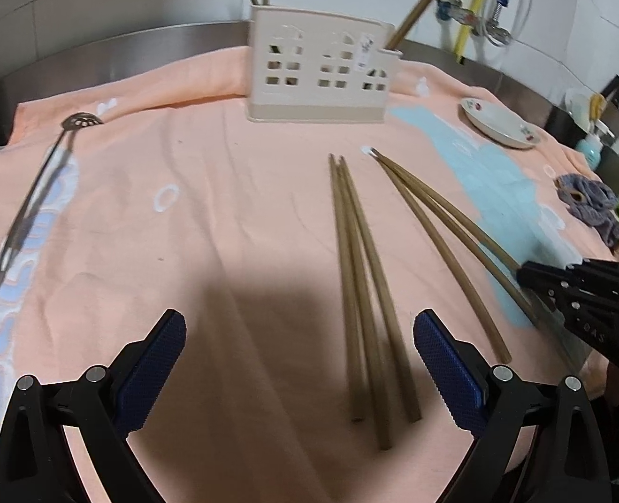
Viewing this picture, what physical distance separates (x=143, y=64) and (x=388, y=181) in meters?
0.359

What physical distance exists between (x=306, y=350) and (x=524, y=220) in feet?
0.965

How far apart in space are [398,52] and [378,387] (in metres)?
0.365

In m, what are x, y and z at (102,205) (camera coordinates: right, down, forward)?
(-0.173, -0.036, 0.194)

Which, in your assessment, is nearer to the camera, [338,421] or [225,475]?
[225,475]

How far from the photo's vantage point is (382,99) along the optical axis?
1.127 feet

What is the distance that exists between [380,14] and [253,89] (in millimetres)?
301

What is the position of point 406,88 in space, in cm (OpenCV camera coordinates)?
(18.7, -30.3, 46.2)

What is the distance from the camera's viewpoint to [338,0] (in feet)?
1.078

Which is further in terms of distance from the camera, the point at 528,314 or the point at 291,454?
the point at 528,314

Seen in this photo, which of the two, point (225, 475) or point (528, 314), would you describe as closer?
point (225, 475)

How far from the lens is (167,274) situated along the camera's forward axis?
16.6cm

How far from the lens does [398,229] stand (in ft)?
0.739

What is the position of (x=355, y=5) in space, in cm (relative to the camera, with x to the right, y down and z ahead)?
(8.0, -40.0, 34.2)

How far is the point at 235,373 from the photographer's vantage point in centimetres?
13.6

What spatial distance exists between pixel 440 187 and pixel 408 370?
0.207 metres

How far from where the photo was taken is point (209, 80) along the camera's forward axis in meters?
0.319

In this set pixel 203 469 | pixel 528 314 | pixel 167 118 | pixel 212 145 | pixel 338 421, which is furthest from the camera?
pixel 167 118

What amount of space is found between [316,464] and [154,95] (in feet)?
1.362

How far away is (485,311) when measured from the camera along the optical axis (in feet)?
0.581

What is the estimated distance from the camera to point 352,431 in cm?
12.4

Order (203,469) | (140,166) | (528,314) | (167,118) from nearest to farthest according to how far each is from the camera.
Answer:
(203,469)
(528,314)
(140,166)
(167,118)

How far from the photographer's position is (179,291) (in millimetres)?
160
